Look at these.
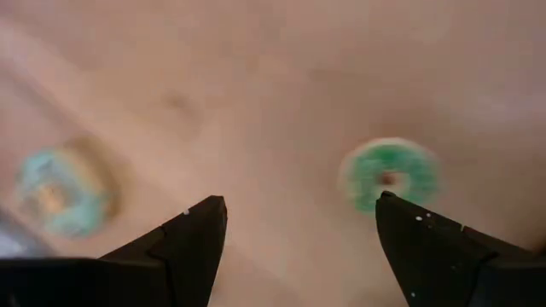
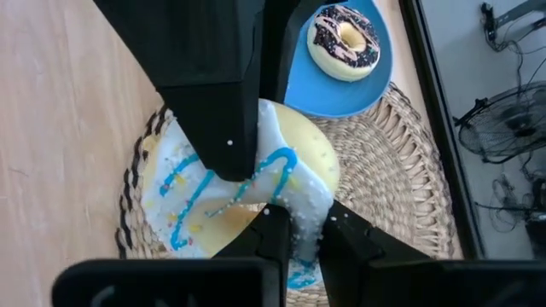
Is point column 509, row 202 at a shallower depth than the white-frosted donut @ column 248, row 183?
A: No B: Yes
A
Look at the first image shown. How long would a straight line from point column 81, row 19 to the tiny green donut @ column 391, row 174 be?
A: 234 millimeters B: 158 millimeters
A
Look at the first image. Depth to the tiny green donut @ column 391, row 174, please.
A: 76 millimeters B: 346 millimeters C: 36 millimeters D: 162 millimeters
D
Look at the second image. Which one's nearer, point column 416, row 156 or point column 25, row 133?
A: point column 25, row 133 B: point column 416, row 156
A
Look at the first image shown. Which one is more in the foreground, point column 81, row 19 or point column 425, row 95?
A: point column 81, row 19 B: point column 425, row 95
B
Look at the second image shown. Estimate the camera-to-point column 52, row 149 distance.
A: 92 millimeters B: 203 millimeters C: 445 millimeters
B
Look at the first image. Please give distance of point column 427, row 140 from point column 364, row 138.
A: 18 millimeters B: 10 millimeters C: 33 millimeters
C
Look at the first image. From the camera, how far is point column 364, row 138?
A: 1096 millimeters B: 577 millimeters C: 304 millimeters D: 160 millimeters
D
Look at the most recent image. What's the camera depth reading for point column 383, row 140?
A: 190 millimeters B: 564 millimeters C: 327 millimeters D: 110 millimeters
C
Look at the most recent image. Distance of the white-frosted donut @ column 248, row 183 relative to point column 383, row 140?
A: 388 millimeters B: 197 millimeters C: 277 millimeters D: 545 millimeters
C
